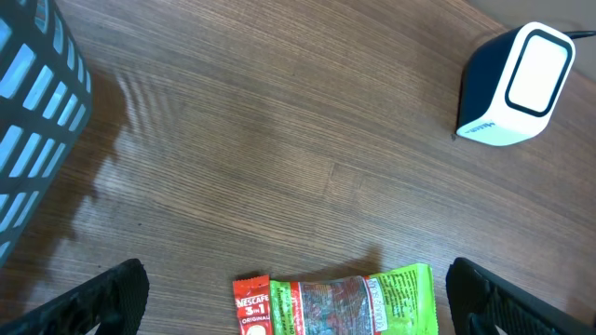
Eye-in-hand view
less depth (the scanner @ <517, 86> vs pixel <90, 206>) ... pixel <90, 206>
pixel <399, 48> distance to camera ... 37 cm
pixel <96, 60> depth from viewpoint ... 27 cm
depth reading for pixel <498, 288> ... 7 cm
pixel <219, 71> distance to camera ... 30 cm
viewer distance to pixel <367, 223> ... 34 cm
pixel <371, 81> observed depth ... 36 cm
